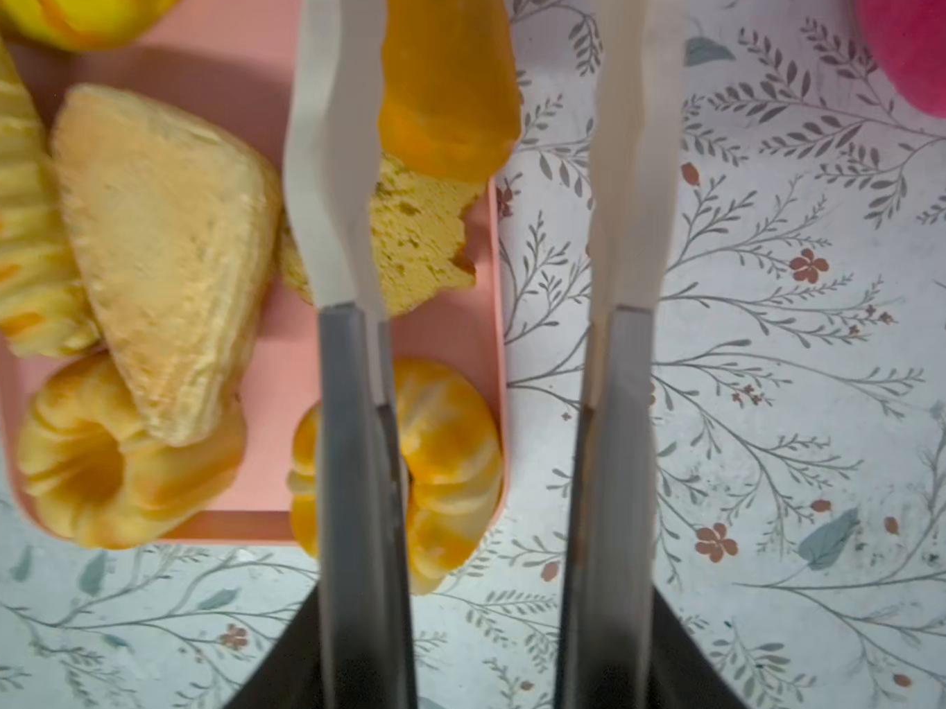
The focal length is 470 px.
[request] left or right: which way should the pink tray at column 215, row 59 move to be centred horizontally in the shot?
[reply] right
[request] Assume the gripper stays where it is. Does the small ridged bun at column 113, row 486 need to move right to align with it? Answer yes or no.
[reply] yes
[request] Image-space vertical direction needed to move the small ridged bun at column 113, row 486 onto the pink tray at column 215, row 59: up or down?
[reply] up
